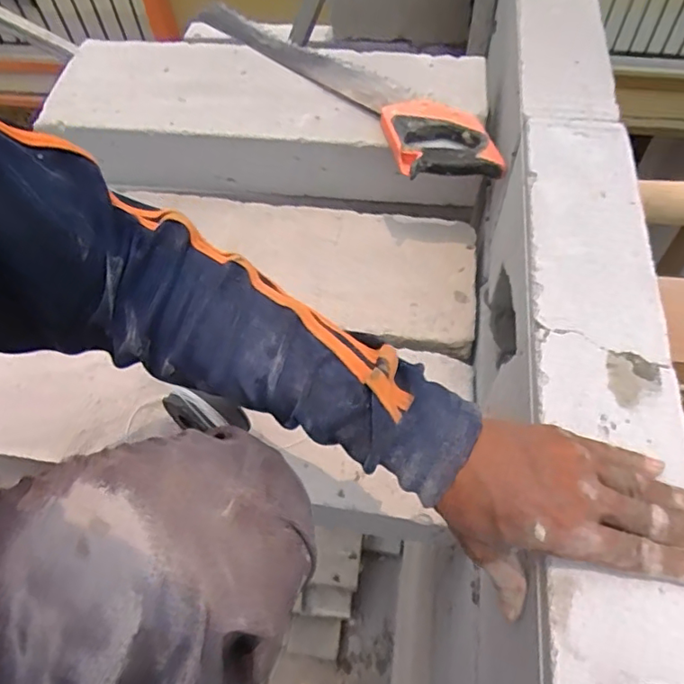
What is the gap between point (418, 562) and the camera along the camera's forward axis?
59.81 inches

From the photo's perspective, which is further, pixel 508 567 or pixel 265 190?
pixel 265 190

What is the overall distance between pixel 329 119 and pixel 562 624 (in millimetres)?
644

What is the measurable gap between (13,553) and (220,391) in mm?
142

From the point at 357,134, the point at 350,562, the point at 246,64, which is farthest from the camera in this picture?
the point at 350,562

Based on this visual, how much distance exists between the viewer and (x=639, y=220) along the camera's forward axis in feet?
1.59

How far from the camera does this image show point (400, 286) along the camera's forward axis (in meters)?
0.72

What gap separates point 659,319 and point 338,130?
464mm

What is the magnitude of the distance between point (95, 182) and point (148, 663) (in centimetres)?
25.2

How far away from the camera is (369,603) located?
2.51 meters

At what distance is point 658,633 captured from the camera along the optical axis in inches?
12.05

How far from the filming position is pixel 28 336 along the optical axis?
1.121 feet

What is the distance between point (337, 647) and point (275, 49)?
2.43 metres

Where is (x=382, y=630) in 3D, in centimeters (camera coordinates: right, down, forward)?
(18.4, 129.3, 249.7)

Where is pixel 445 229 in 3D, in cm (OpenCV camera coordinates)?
(14.3, -15.4, 76.4)

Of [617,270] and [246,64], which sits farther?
[246,64]

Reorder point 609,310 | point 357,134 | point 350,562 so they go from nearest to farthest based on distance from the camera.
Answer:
point 609,310
point 357,134
point 350,562

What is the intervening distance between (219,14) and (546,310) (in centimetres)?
75.2

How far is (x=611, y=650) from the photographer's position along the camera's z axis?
0.30 metres

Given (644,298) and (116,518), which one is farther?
(644,298)

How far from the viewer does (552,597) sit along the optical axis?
318mm

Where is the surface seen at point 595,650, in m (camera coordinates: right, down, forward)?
(0.137, 0.167, 0.302)

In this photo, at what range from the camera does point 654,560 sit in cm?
31.3
